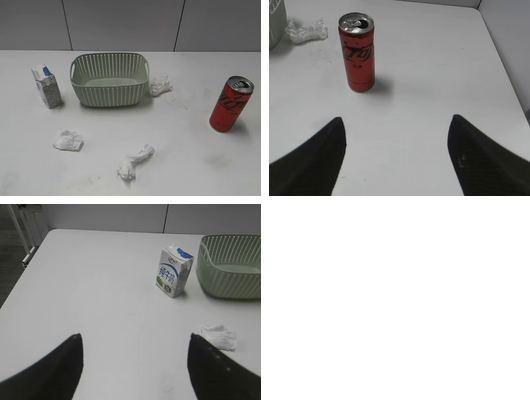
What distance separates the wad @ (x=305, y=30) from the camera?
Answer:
536 mm
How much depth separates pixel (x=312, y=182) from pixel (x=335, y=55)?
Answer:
427 mm
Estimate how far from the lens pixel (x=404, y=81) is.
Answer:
469 mm
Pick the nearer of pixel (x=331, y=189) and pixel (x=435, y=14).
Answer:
pixel (x=331, y=189)
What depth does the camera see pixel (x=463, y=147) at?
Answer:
98 mm
